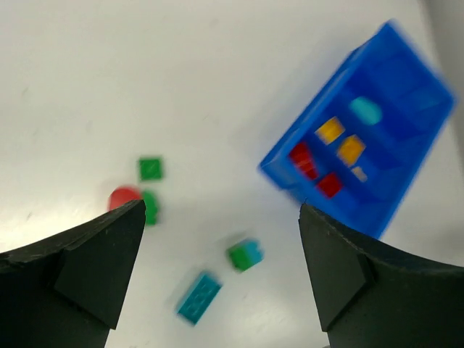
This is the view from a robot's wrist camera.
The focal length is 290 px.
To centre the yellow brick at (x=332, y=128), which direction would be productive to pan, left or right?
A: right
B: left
A
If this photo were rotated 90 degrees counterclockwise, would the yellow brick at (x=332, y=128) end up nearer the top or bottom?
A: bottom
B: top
B
